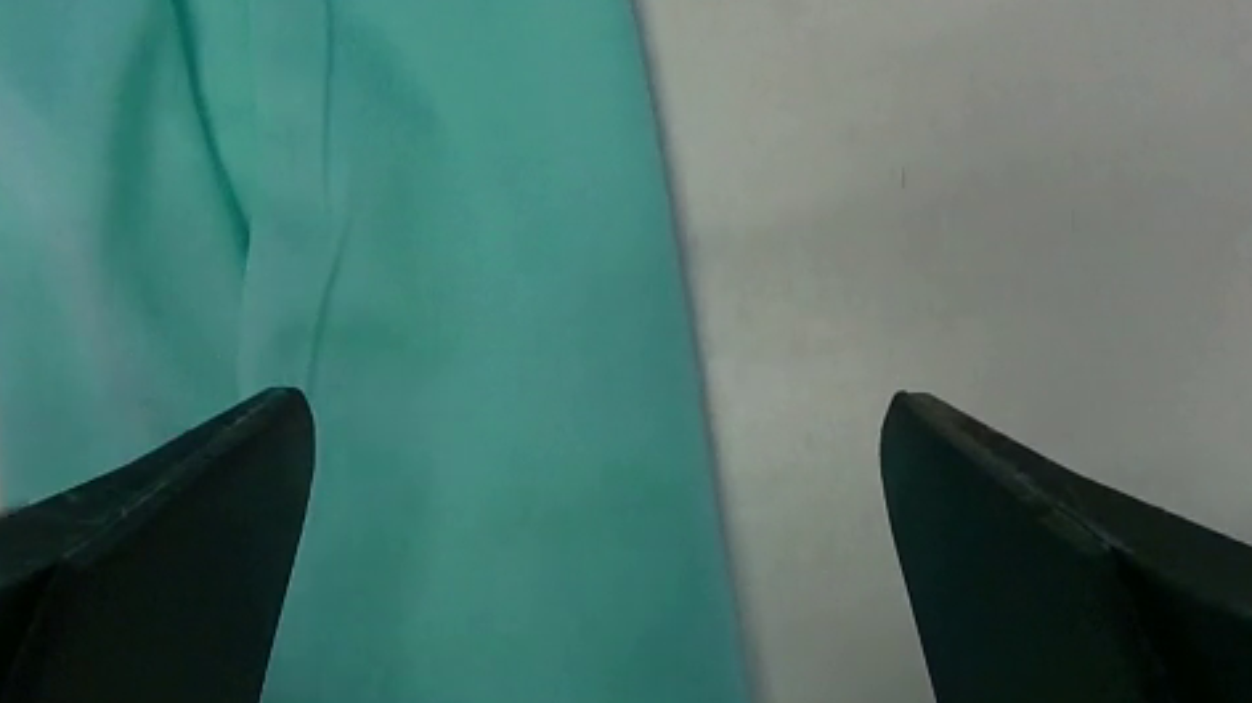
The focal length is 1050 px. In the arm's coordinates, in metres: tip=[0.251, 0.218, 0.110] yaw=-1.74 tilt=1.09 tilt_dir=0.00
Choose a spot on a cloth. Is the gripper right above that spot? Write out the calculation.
Cloth: at (303, 112)
Where the gripper would land: (719, 432)
Offset right in the picture ≈ -0.119 m
Offset up in the picture ≈ 0.092 m
Picture right, in the arm's axes = (cos(yaw), sin(yaw)) = (cos(-1.74), sin(-1.74)) = (-0.168, -0.986)
Picture up, in the arm's axes = (-sin(yaw), cos(yaw)) = (0.986, -0.168)
Move = offset right × picture right + offset up × picture up = -0.119 × (-0.168, -0.986) + 0.092 × (0.986, -0.168) = (0.111, 0.102) m
Target = tip + move = (0.251, 0.218) + (0.111, 0.102) = (0.362, 0.320) m
Length of the move = √(0.111² + 0.102²) = 0.151 m
Lined up (within 0.02 m)? 0.151 ≥ 0.02, so no
